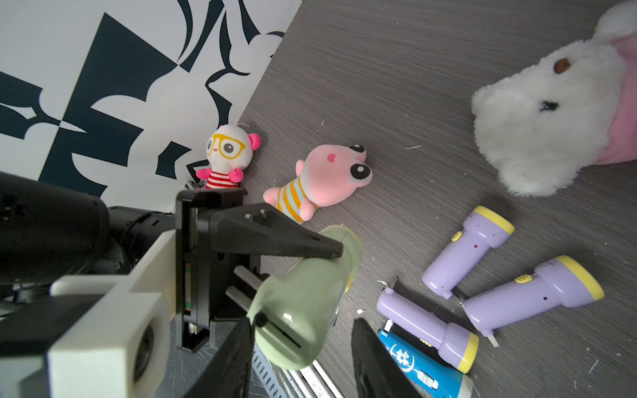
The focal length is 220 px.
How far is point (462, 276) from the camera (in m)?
0.285
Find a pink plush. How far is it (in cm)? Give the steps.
Location: (332, 171)
Edge pixels: (305, 160), (334, 204)
Span in pixels = √((334 - 305)² + (204 - 160)²) = 53 px
Real span ≈ 8.2 cm
Distance from the camera = focal length × real span / span in pixels = 220 × 8.2 / 53 = 34.0 cm
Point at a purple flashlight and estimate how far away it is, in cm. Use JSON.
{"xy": [489, 230], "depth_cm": 26.7}
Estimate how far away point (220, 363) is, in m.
0.069
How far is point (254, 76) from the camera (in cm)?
64.0
